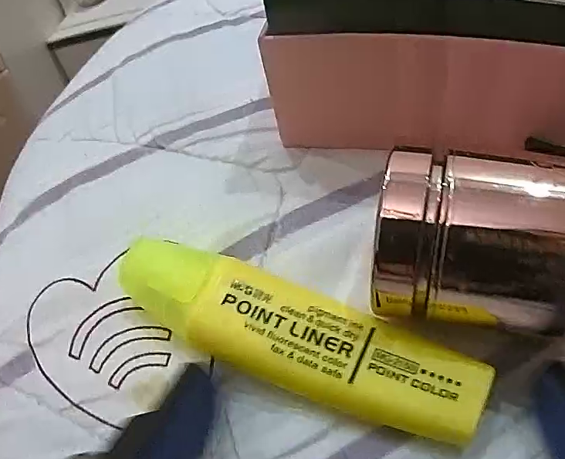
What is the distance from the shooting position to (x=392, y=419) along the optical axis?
0.323 ft

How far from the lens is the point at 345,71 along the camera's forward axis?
0.136 metres

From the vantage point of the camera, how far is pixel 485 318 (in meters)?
0.094

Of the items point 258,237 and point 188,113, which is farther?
point 188,113

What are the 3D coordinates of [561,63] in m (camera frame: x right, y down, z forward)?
(0.078, -0.049, 0.114)

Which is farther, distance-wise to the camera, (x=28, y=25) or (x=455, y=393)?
(x=28, y=25)

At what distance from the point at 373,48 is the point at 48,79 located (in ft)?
3.317

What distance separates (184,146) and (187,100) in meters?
0.028

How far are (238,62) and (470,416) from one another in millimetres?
168

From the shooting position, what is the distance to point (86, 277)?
14.6 cm

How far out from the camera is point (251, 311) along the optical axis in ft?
0.374

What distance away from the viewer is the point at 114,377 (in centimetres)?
12.5

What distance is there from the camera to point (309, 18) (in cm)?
12.6

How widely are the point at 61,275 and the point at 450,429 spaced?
127mm

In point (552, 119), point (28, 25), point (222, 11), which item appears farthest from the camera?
point (28, 25)

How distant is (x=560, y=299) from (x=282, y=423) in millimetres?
71

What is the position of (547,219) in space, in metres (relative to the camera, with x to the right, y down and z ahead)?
(0.053, -0.002, 0.086)

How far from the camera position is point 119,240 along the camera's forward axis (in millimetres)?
152

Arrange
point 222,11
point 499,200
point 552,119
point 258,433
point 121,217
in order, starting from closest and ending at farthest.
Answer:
point 499,200 < point 258,433 < point 552,119 < point 121,217 < point 222,11

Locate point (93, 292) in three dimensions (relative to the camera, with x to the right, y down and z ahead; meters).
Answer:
(-0.060, 0.019, 0.142)

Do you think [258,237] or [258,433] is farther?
[258,237]

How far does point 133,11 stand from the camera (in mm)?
867

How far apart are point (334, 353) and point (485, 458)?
45 mm
